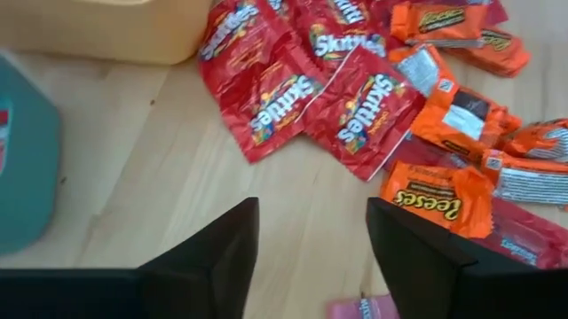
What vertical direction in the picture is the teal bin near (26, 159) from the yellow-orange bin near (98, 32), up or down?
down

Answer left or right: which side of the hand is the yellow-orange bin near (98, 32) on in the photo?
left

To widen the gripper's gap from the teal bin near (26, 159), is a move to the left or to the right needed?
right

